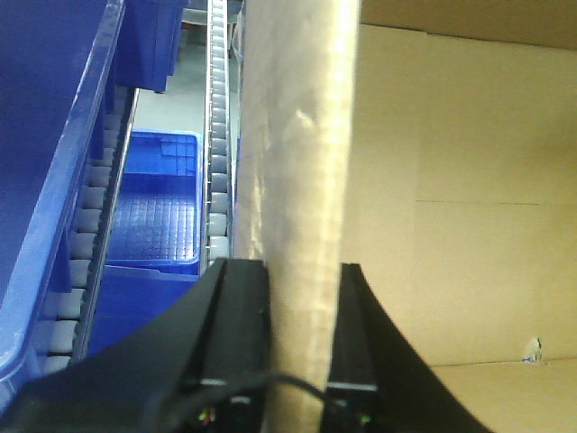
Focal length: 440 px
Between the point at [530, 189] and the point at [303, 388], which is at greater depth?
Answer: point at [530, 189]
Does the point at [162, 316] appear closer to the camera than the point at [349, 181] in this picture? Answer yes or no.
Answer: Yes.
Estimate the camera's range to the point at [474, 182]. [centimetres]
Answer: 35.2
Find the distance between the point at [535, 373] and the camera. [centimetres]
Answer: 35.3
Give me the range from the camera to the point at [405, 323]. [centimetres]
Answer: 34.3
